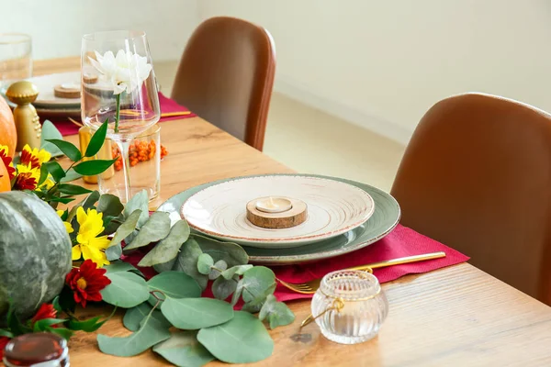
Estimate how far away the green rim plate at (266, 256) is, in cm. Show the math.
Edges: (156, 209), (400, 206)
True size ≈ 29.1 cm
Size in pixels = √((400 − 156)² + (209 − 206)²) = 244 px
Focal length ≈ 750 px
Distance from the camera = focal length × true size / size in pixels = 750 × 29.1 / 244 = 89.4 cm
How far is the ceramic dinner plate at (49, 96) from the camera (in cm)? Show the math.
Edges: (30, 80), (80, 80)
True size ≈ 10.8 cm
Size in pixels = 80 − 30 = 50 px
Distance from the camera = focal length × true size / size in pixels = 750 × 10.8 / 50 = 162.0 cm
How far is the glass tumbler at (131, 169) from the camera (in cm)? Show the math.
Edges: (151, 126), (151, 201)
True size ≈ 11.0 cm
Size in pixels = 201 − 126 = 75 px
Distance from the camera = focal length × true size / size in pixels = 750 × 11.0 / 75 = 110.0 cm
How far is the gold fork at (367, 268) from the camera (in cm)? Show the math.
Edges: (277, 282), (446, 255)
True size ≈ 19.7 cm
Size in pixels = √((446 − 277)² + (282 − 255)²) = 171 px
Distance from the camera = focal length × true size / size in pixels = 750 × 19.7 / 171 = 86.4 cm
